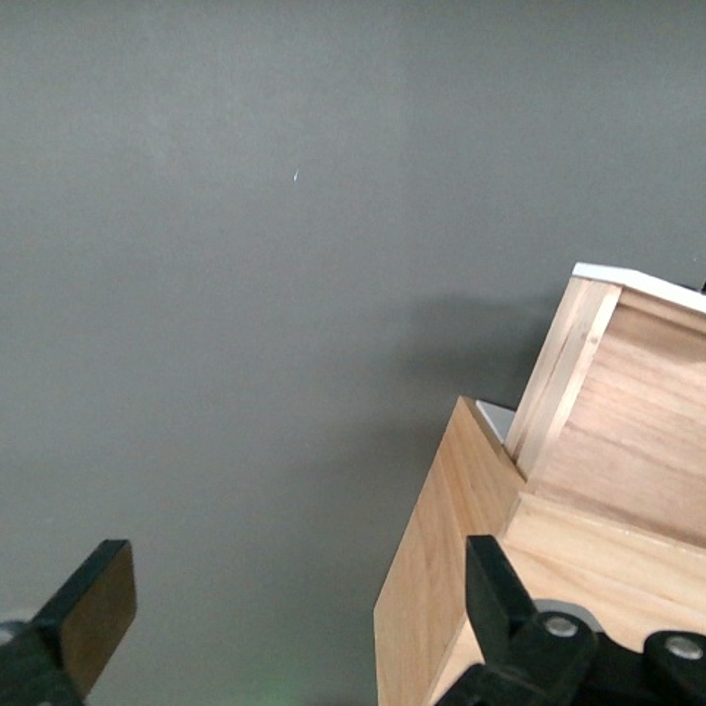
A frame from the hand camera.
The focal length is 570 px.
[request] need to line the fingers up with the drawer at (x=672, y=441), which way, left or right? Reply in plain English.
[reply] To grasp the drawer at (x=672, y=441), the jaws have to slide right.
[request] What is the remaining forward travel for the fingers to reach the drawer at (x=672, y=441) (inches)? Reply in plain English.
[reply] Along the tool axis, the drawer at (x=672, y=441) sits beyond the tool tip by 8.9 inches.
